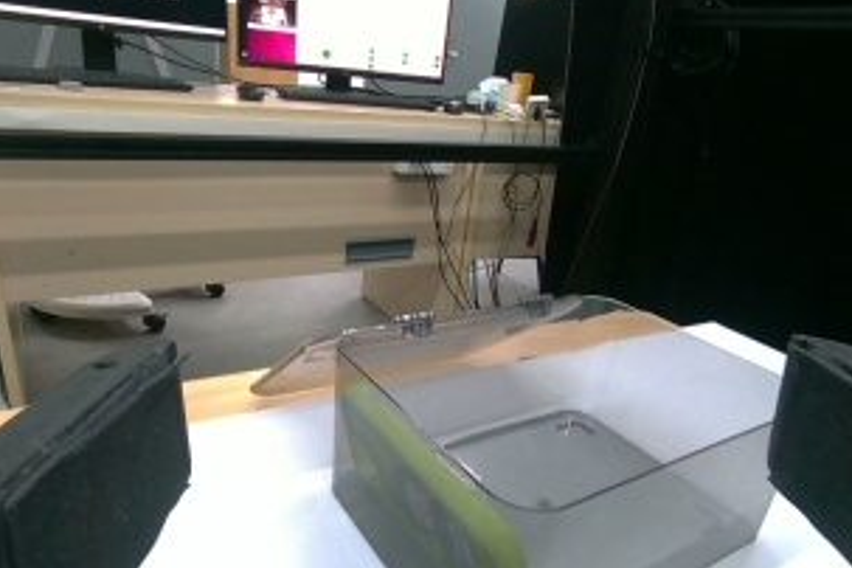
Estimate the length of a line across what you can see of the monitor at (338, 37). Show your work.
Physical size ≈ 59.4 cm
Edge pixels: (237, 37), (445, 37)
Size in pixels = 445 - 237 = 208 px
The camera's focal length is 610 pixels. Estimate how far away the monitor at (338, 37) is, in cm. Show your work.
Depth = focal length · physical size / size in pixels = 610 · 59.4 / 208 = 174.2 cm
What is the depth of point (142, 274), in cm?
139.4
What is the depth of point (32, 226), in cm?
123.8
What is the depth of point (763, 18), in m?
1.229
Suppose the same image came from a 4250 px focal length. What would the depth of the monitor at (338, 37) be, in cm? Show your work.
Depth = focal length · physical size / size in pixels = 4250 · 59.4 / 208 = 1213.7 cm
